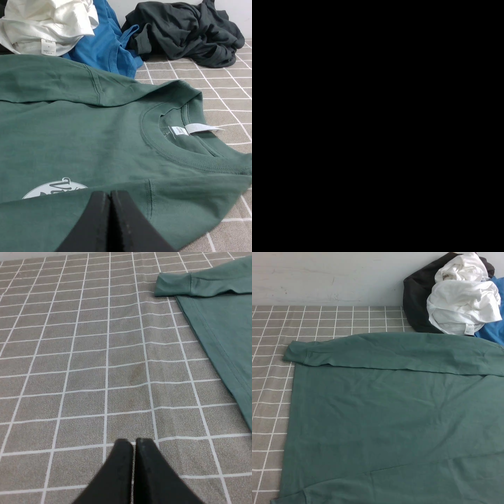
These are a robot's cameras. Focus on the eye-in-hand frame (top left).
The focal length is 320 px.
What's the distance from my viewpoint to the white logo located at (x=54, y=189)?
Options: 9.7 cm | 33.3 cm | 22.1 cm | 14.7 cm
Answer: 33.3 cm
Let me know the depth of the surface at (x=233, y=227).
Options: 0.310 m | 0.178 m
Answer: 0.310 m
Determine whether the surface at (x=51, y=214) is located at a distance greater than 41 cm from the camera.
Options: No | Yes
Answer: No
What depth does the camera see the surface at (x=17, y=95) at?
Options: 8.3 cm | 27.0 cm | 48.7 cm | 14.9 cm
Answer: 48.7 cm
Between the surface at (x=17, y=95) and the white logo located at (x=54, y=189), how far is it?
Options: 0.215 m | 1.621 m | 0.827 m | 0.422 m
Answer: 0.215 m
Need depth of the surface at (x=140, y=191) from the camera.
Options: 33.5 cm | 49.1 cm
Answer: 33.5 cm
